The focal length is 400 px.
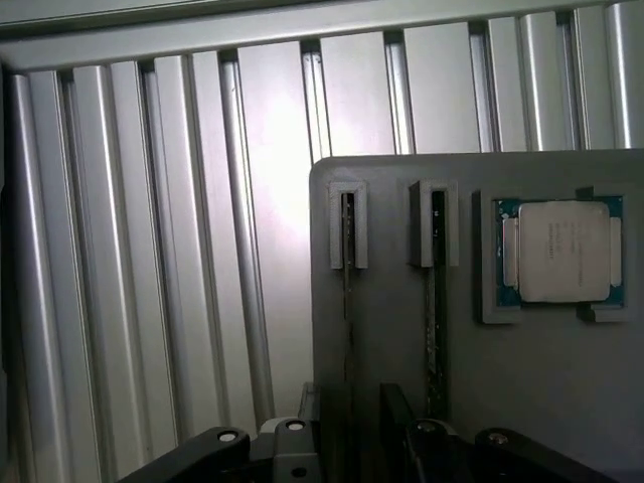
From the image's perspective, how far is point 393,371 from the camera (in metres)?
0.179

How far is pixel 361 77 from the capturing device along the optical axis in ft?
0.611

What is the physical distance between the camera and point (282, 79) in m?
0.187

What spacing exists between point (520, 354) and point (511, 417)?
0.029m

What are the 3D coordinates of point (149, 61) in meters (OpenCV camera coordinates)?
(-0.084, -0.090, 0.191)

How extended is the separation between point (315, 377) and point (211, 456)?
9.5 centimetres

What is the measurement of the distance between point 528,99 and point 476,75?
27 mm

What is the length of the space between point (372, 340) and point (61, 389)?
154mm

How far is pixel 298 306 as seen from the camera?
186 millimetres

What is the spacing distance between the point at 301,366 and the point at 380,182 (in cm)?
9.3

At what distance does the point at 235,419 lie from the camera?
7.49 inches

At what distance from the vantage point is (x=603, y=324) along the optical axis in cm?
17.6

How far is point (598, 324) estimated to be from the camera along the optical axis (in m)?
0.176

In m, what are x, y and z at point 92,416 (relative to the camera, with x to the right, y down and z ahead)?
(-0.111, 0.083, 0.190)

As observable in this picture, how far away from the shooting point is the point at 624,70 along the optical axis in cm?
18.2

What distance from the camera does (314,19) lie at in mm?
187

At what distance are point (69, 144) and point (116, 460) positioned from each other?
15.7 cm

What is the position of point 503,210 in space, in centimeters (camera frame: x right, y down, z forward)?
(7.7, -1.5, 16.7)
